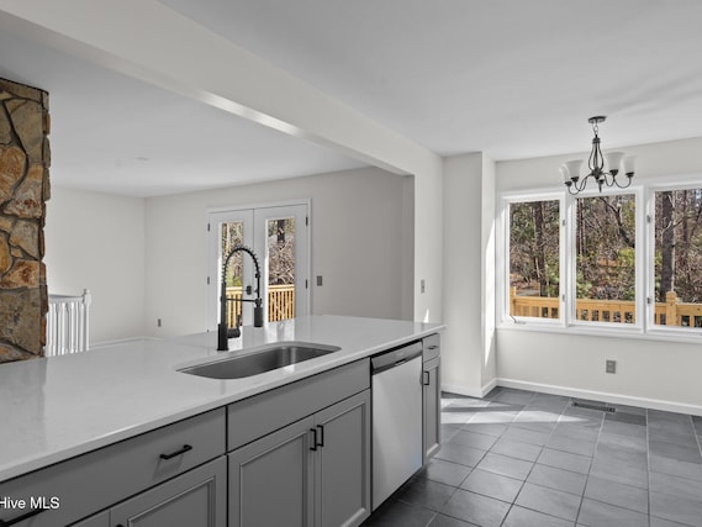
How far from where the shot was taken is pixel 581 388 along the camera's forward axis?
4598mm

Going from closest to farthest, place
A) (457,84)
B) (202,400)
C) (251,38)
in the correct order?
(202,400) < (251,38) < (457,84)

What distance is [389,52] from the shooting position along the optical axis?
2475mm

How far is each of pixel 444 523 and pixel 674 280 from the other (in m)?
3.38

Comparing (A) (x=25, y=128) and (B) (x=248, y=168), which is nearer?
(A) (x=25, y=128)

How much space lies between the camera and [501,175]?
498cm

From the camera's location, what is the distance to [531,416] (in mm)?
4031

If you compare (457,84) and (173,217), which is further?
(173,217)

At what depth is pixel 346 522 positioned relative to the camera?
201cm

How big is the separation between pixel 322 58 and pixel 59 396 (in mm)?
2053

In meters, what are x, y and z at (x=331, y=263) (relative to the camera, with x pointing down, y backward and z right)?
(0.00, -5.34, -0.23)

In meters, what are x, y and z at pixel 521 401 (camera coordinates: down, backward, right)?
(1.33, -4.46, 1.63)

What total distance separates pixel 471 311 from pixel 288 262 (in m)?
2.31

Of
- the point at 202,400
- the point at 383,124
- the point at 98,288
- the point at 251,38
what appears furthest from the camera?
the point at 98,288

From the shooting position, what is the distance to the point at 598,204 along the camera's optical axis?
461 centimetres

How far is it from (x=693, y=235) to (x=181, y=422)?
183 inches

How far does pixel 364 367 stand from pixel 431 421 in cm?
94

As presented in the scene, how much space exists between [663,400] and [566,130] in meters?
2.60

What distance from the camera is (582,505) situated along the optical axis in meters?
2.55

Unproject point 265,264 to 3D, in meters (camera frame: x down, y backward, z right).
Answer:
(0.02, -5.82, -1.08)

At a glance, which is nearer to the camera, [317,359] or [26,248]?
[317,359]

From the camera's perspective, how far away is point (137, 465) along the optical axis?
1.16 meters

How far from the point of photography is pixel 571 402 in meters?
4.42
